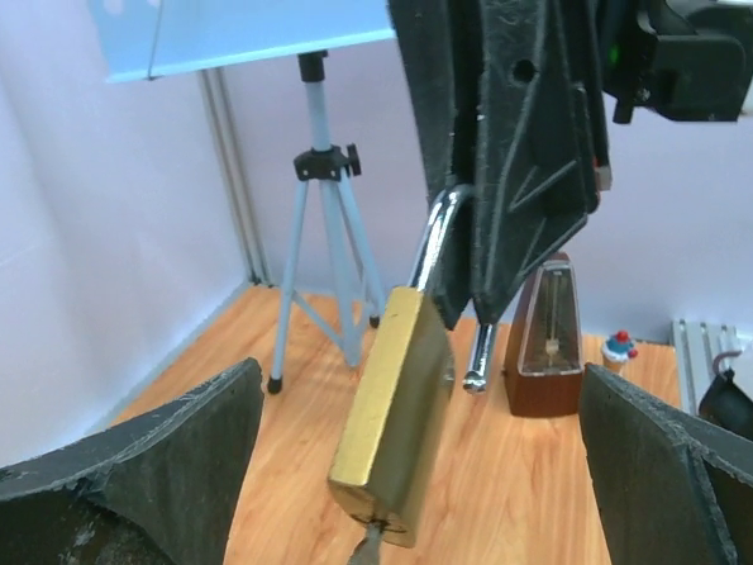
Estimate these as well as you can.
Measured from the fingertips, the padlock is 3.1 centimetres away.
